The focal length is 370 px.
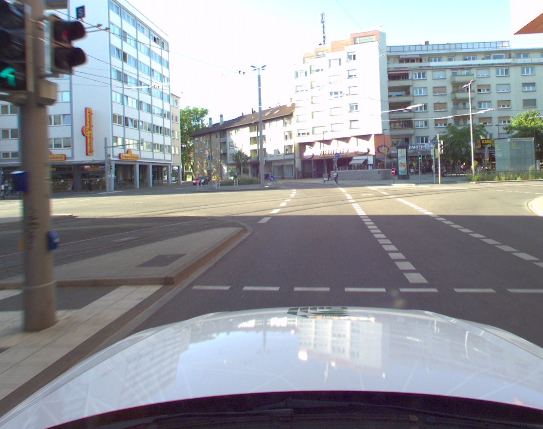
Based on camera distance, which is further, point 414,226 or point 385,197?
point 385,197

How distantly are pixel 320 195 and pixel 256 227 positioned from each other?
12.1 m

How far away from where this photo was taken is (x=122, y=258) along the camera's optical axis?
6748mm

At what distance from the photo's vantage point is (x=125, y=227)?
11.7 m

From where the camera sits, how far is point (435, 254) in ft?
21.1

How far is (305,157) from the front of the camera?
7033cm

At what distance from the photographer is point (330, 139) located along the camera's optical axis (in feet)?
212

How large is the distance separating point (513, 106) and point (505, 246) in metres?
63.7

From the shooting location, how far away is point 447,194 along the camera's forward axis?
1848 centimetres

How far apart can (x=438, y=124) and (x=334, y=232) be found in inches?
2502

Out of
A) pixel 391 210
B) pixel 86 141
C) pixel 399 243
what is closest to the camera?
pixel 399 243

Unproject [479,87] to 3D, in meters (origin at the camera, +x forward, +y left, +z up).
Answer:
(56.59, -35.29, 21.01)

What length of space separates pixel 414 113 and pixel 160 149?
4194cm

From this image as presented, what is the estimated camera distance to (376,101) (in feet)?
183

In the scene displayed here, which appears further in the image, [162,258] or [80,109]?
[80,109]

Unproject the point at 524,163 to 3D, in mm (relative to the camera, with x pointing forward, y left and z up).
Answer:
(37468, -28112, 5447)

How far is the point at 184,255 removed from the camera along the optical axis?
671 centimetres

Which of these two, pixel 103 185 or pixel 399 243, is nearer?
pixel 399 243

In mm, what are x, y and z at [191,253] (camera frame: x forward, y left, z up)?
(6799, 1354, -639)

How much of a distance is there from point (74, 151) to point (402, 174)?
134 feet

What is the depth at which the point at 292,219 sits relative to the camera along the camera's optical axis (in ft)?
39.0

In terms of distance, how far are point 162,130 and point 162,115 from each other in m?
2.37

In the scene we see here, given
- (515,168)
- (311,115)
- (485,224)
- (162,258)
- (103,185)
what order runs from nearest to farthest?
(162,258), (485,224), (515,168), (103,185), (311,115)
